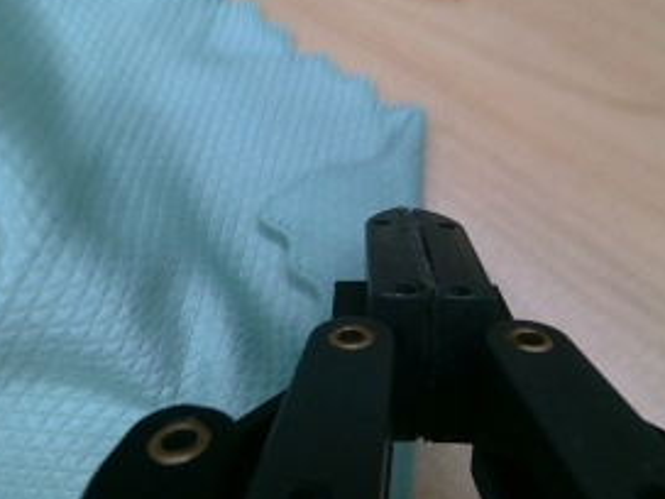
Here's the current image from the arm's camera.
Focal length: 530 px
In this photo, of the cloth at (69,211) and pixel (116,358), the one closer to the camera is pixel (116,358).
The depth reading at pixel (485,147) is 13.4 centimetres.
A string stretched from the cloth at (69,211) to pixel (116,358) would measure 4.0 centimetres.
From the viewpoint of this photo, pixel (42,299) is 11.3 centimetres away.
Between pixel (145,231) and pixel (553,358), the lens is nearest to pixel (553,358).
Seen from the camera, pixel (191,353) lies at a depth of 9.7 centimetres.
